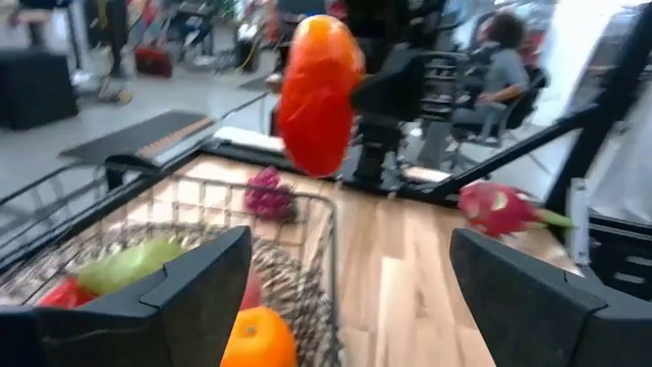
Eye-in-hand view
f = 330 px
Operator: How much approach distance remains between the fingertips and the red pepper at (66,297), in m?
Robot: ~0.143 m
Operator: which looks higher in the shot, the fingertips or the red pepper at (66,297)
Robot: the fingertips
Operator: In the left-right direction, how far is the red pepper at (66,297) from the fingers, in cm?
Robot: 24.5 cm to the left
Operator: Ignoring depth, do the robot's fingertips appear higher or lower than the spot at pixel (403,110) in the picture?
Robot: lower
